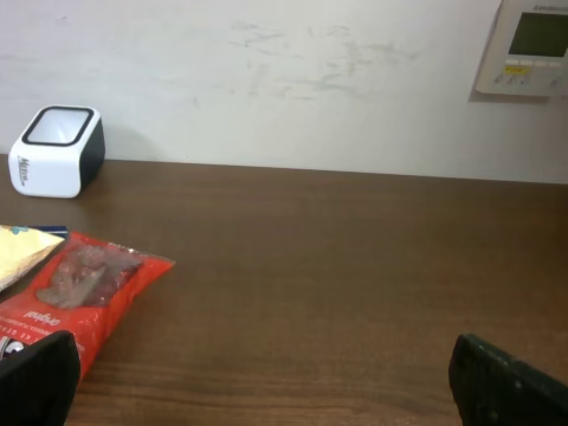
- What is the distance between the camera and point (323,331)? No need to be exact.
- The depth is 332 mm.
- Which is nearer to us in this shot, point (432,307) or point (64,291)?
- Closer: point (64,291)
- Along the viewing direction, how far away is point (507,301)? No need to be exact.
- Somewhere near 394 mm.
- What's the difference between how far point (104,49) is and how far point (310,329) is from the camera? No need to be exact.
- I'd say 195 mm.
- Work out how far point (380,56) is from the camera's viewpoint. No need to be exact.
- Somewhere near 560 mm.
- What is the Euclidean distance between point (310,329) and point (432,307)? No need to be exact.
- The distance is about 127 mm.
- How much is the distance from point (64,291) to point (380,56)? No need to be exact.
- Just about 502 mm.
